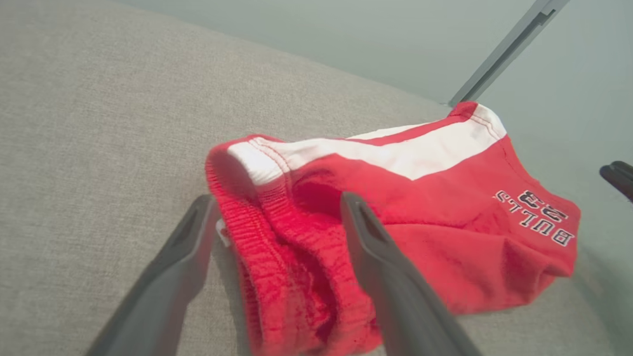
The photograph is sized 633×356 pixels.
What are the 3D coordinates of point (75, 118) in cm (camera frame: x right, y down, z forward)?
(-14.4, -3.6, 17.1)

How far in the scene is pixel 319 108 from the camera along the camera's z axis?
0.288m

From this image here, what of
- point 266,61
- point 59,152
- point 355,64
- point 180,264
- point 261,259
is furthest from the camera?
point 355,64

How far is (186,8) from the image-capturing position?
57.6 centimetres

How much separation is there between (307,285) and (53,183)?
0.447 ft

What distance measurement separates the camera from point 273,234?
14.4 centimetres

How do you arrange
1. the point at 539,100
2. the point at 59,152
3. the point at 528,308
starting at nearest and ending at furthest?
the point at 59,152 → the point at 528,308 → the point at 539,100

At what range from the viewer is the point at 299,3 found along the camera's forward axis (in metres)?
0.600

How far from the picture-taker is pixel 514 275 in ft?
0.652

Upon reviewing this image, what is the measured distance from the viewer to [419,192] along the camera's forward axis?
191mm

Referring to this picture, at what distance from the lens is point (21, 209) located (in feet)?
0.422

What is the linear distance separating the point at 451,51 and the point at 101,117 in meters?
0.730

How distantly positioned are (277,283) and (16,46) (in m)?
0.242

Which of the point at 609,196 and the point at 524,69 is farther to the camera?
the point at 524,69

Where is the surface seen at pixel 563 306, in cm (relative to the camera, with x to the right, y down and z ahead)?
(19.3, 10.0, 25.4)

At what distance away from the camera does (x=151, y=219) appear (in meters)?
0.153

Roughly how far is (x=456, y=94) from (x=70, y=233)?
33.46 inches

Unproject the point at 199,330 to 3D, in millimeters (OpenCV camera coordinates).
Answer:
(-52, 68, 133)

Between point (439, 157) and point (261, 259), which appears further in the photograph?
point (439, 157)

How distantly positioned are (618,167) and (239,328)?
0.338 m

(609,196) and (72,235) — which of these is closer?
(72,235)

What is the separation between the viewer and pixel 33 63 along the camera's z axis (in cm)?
18.5

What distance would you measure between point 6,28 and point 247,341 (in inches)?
10.66
